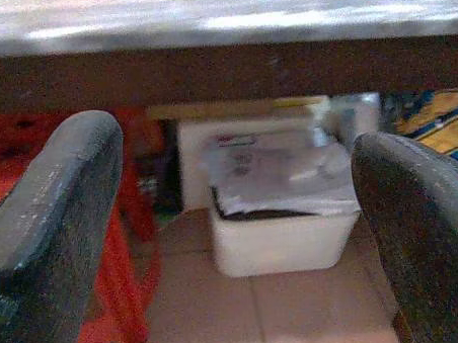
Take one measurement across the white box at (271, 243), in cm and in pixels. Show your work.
Actual size ~ 29.7 cm
Opposite edges: (213, 240), (344, 247)
Apparent size = sqrt((344 - 213)**2 + (247 - 240)**2) = 131 px
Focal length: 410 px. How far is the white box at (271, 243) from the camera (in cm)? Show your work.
Distance from the camera = focal length * actual size / apparent size = 410 * 29.7 / 131 = 93.0 cm
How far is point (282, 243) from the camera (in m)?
0.886
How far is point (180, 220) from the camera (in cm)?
108.9
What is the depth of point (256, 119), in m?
0.967
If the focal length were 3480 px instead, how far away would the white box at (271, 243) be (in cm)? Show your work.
Distance from the camera = focal length * actual size / apparent size = 3480 * 29.7 / 131 = 789.0 cm
